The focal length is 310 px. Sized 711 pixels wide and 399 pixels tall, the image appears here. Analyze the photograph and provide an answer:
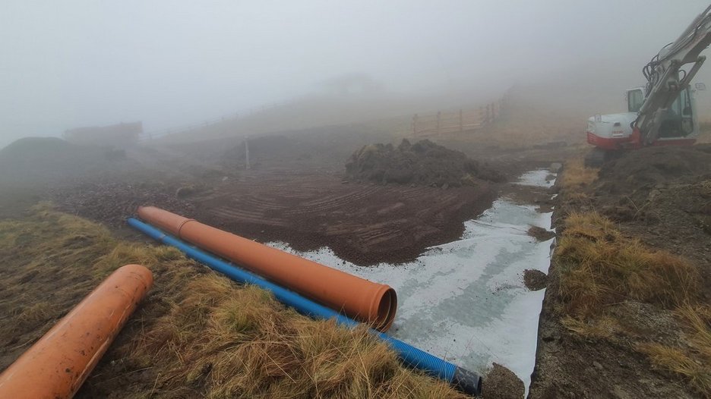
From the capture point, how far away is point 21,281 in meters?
5.57

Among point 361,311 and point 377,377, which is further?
point 361,311

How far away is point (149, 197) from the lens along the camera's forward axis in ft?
35.7

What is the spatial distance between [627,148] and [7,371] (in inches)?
596

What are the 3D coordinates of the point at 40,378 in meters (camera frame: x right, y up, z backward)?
(-2.58, -1.47, -2.56)

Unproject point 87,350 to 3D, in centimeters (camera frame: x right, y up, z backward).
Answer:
(-261, -147, -304)

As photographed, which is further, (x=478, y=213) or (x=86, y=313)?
(x=478, y=213)

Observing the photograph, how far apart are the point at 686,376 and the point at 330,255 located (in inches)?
196

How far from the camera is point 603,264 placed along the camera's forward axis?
4.45 m

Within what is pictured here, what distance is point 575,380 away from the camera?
2977mm

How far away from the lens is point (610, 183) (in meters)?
8.38

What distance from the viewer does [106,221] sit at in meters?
9.22

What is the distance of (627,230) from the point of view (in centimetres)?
572

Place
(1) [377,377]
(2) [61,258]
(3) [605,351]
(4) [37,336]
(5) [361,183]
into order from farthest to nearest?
(5) [361,183], (2) [61,258], (4) [37,336], (3) [605,351], (1) [377,377]

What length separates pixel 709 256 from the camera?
14.7ft

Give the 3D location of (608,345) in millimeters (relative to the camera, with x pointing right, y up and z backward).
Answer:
(2677, -1545, -3297)

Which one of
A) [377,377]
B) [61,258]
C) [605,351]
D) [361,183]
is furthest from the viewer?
[361,183]

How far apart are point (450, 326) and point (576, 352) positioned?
4.51ft

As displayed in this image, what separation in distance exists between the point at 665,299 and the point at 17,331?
826 centimetres

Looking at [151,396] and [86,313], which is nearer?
[151,396]

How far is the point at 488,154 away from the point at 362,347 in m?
16.8

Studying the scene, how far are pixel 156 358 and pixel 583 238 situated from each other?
249 inches

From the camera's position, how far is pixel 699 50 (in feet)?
29.0
